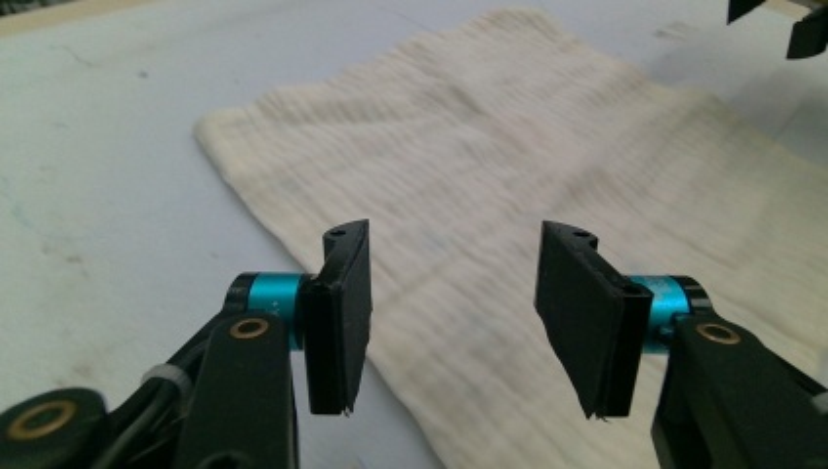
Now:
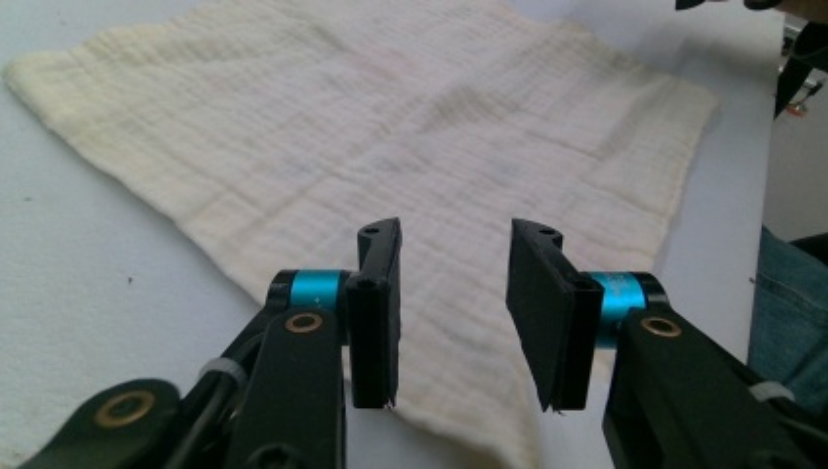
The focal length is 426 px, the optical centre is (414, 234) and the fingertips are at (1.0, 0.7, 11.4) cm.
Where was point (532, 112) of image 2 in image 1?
[659, 199]
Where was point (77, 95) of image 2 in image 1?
[249, 152]
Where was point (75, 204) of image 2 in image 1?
[248, 261]
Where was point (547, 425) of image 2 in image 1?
out of view
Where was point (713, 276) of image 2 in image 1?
out of view
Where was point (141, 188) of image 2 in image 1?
[298, 252]
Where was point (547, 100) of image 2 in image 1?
[674, 185]
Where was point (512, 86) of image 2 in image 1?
[640, 167]
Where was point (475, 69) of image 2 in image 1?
[603, 142]
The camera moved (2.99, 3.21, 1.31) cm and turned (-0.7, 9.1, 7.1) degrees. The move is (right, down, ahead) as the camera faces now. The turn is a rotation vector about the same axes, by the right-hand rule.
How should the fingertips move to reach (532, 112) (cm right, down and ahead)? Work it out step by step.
Same point in image 1: (659, 199)
Lens distortion: small
With the camera's turn undone = (659, 199) rotated by (0.7, -9.1, -7.1) degrees = (570, 173)
Parallax in y = 173 - 112 = 61 px
Pixels from centre = 173 - 234 = -61 px
Depth = (focal length × move down - pixels from centre × move ahead) / parallax = (426 × 3.21 - (-61) × 1.31) / 61 = (1367.46 - (-79.91)) / 61 = 1447.37 / 61 = 23.7 cm
Right of the camera = (x - centre x) × depth / focal length = (532 - 414) × 23.7 / 426 = 6.6 cm
Down from the camera = (y - centre y) × depth / focal length = (112 - 234) × 23.7 / 426 = -6.8 cm
From the fingertips = (right, down, depth) - fingertips = (6.6, -6.8, 23.7) - (1.0, 0.7, 11.4) = (5.6, -7.5, 12.3) cm
Would the fingertips close on that exact spot? no
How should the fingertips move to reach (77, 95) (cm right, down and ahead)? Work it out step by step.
Same point in image 1: (249, 152)
Lens distortion: small
With the camera's turn undone = (249, 152) rotated by (0.7, -9.1, -7.1) degrees = (155, 167)
Parallax in x = 155 - 77 = 78 px
Pixels from centre = 155 - 414 = -259 px
Depth = (focal length × move right - pixels from centre × move ahead) / parallax = (426 × 2.99 - (-259) × 1.31) / 78 = (1273.74 - (-339.29)) / 78 = 1613.03 / 78 = 20.7 cm
Right of the camera ≈ -16.6 cm
Down from the camera ≈ -6.8 cm
From the fingertips = (right, down, depth) - fingertips = (-16.6, -6.8, 20.7) - (1.0, 0.7, 11.4) = (-17.6, -7.5, 9.3) cm
Would the fingertips close on that exact spot? no
